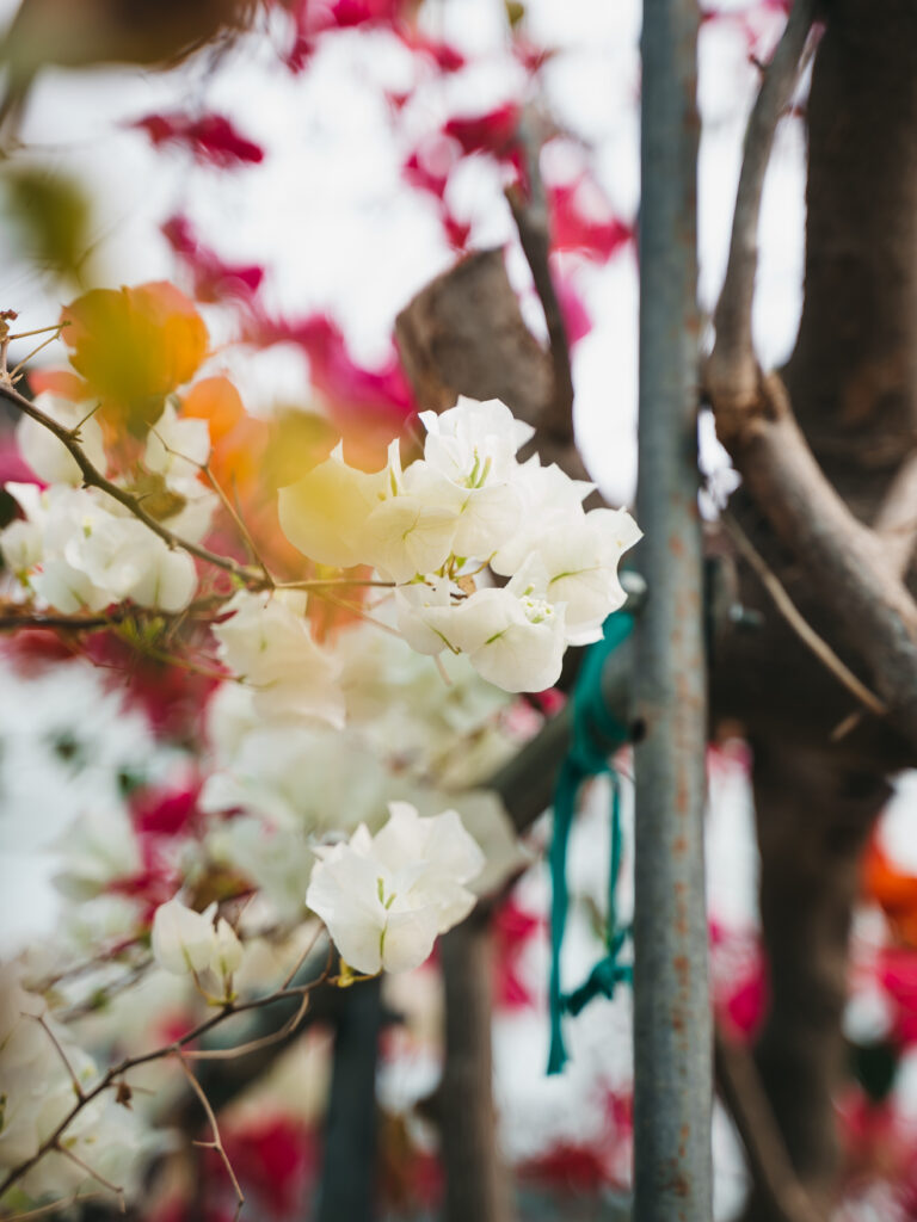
Not the length, the width: how wide is the white bougainvillea flower at pixel (395, 888) (millimetres)? No need to be exact.
about 49 mm

In the real world, how wide is the teal ribbon tie (millimetres)? No need to be exact.
about 24 mm

Looking at the picture, what's the actual width of the orange bract at pixel (135, 346) (millimetres)? No need to be exact.
about 34 mm

How far is the teal ribbon tie from where the picture was taken (millimetres)? No need to be exact.
about 506 mm

What distance is the orange bract at pixel (135, 346) from the camera at (millimetres)? No need to be exact.
about 294 mm

